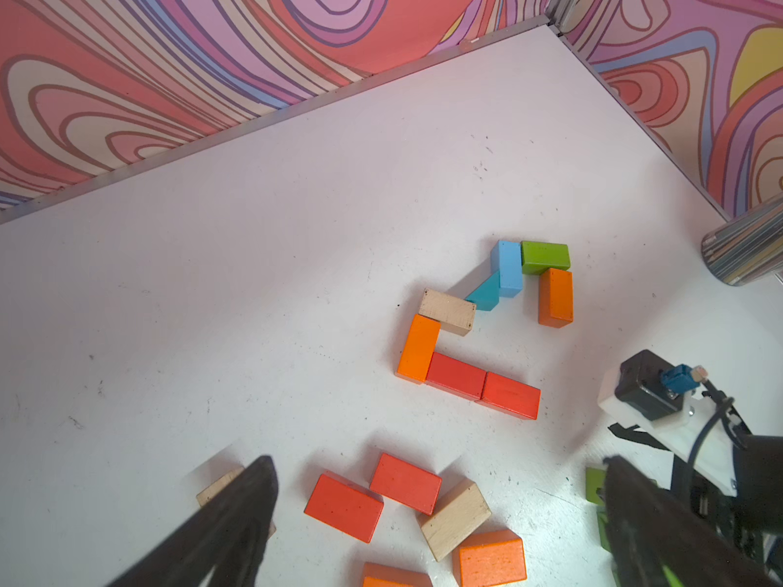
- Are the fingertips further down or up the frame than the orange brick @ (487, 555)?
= up
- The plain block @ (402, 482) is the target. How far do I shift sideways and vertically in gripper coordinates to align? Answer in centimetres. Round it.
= left 3 / down 18
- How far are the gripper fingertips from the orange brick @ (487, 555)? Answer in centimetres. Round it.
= 25
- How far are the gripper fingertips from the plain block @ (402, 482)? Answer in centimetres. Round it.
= 22
